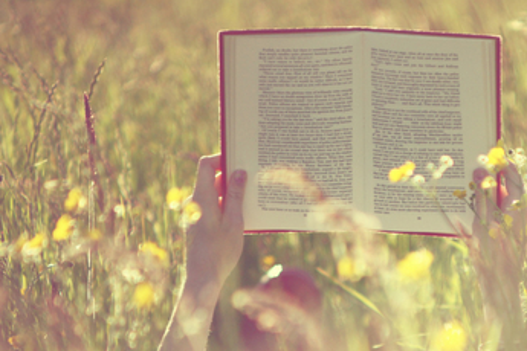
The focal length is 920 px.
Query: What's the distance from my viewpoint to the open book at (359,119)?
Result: 0.824 meters or so.
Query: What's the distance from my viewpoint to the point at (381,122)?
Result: 0.826 meters or so.
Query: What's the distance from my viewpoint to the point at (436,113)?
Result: 0.829 meters or so.
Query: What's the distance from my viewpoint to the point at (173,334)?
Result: 0.756 meters or so.
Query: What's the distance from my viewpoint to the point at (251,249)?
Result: 1.057 meters or so.
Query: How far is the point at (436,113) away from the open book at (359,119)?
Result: I'd say 0.069 meters.
